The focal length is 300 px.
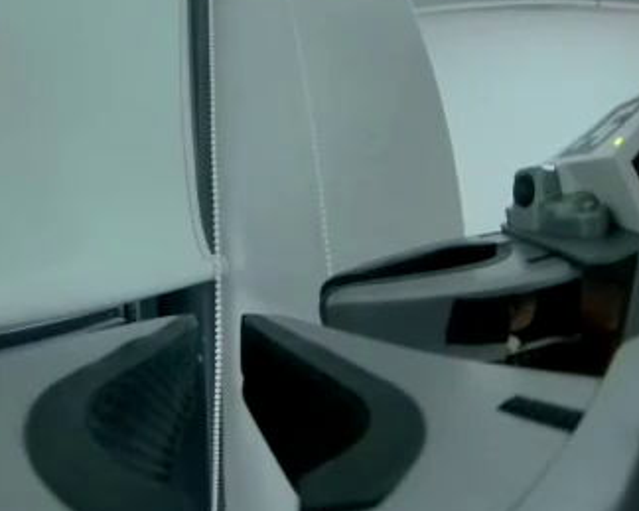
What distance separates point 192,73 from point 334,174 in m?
0.178

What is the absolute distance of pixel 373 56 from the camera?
25.9 cm

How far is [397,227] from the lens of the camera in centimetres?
27.2

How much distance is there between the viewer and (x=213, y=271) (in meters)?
0.280

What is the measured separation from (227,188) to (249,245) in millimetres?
62

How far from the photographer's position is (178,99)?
229mm

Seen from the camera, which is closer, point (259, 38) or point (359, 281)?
point (359, 281)

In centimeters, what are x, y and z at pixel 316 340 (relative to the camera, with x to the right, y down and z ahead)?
(0.0, 2.7, 9.9)

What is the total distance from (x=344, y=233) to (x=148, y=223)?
169 mm

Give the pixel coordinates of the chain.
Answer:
(213, 160)

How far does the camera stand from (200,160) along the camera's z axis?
0.254 metres

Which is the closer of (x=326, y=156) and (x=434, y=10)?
(x=326, y=156)

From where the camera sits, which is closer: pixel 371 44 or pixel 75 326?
pixel 75 326

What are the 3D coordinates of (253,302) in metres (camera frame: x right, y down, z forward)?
(-0.062, 0.047, 0.291)

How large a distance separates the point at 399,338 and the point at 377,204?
16.1 cm

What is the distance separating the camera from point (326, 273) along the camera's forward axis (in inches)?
11.10

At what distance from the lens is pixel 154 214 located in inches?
8.33

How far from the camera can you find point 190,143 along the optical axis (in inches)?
9.68
